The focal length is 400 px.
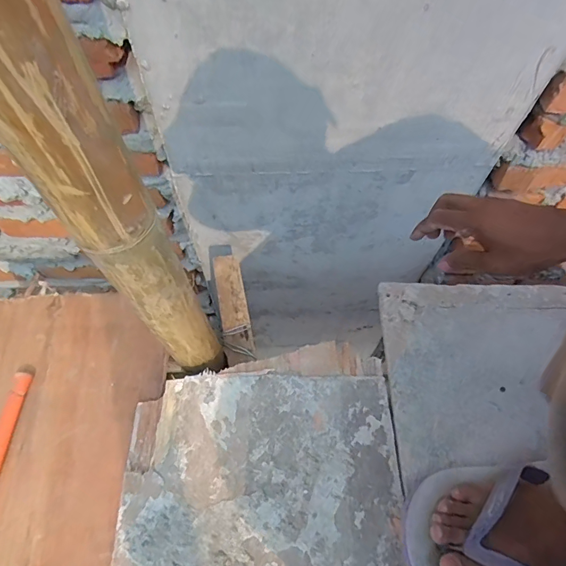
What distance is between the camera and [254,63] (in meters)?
0.469

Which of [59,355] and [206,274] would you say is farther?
[206,274]

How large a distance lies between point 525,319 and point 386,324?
20.7 cm

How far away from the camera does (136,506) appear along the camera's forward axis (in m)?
0.444

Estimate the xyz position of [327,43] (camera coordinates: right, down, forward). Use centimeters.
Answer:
(4.9, -26.5, 44.9)

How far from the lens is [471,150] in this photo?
60.6 cm

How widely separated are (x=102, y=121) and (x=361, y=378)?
1.404 ft

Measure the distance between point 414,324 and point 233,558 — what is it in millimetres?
360

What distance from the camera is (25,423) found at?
0.493 metres

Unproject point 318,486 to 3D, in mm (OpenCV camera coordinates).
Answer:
(41, 233, 464)

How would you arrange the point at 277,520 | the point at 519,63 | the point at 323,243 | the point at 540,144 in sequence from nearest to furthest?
1. the point at 277,520
2. the point at 519,63
3. the point at 540,144
4. the point at 323,243

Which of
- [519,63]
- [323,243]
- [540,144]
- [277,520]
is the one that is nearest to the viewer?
[277,520]

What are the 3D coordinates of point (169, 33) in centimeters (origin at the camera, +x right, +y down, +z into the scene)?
(-12.2, -26.7, 43.3)

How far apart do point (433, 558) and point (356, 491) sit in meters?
0.097

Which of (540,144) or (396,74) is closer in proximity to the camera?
(396,74)

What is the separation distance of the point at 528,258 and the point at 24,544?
1.958ft

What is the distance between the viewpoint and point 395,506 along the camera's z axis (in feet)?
1.515

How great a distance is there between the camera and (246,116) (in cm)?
53.6

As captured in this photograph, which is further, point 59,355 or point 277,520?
point 59,355

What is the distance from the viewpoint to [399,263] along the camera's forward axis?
88.9 cm

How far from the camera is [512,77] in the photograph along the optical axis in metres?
0.506

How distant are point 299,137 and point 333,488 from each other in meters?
0.454

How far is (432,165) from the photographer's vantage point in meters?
0.630
